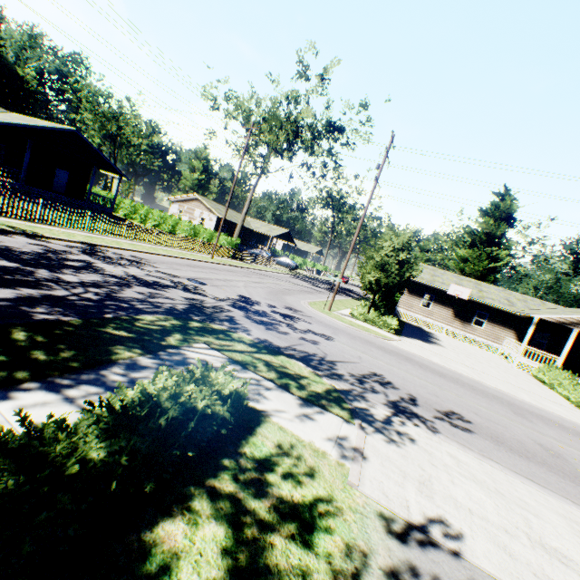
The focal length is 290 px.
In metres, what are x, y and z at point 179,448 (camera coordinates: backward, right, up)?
(-3.54, -1.35, -1.93)

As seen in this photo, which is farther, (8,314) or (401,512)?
(8,314)

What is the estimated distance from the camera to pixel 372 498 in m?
4.33

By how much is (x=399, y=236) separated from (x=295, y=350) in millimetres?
12263

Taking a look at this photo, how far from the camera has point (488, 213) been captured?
3844 centimetres

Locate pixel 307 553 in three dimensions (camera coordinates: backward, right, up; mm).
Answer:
(-3225, 196, -2927)

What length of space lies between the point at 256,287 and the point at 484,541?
16306mm

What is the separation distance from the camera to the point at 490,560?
396 centimetres

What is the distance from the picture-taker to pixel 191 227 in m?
33.9

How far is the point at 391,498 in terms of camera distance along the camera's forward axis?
4469 mm

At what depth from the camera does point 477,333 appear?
28.6 m

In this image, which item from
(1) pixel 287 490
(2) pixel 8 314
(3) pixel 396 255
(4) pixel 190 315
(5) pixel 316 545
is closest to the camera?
(5) pixel 316 545

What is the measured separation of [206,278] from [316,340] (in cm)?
801

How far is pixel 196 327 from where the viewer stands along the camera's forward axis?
8406mm

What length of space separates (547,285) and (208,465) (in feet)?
286

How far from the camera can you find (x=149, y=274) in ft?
43.1

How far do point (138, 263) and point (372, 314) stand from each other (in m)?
14.5

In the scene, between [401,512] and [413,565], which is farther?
[401,512]

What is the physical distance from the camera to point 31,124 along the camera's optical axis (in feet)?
70.9

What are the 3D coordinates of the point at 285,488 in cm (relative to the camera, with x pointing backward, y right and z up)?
(-398, -7, -273)

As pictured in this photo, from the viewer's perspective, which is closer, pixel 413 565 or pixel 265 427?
pixel 413 565

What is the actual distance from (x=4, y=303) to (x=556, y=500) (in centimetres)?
1243

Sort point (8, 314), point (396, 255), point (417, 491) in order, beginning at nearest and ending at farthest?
1. point (417, 491)
2. point (8, 314)
3. point (396, 255)
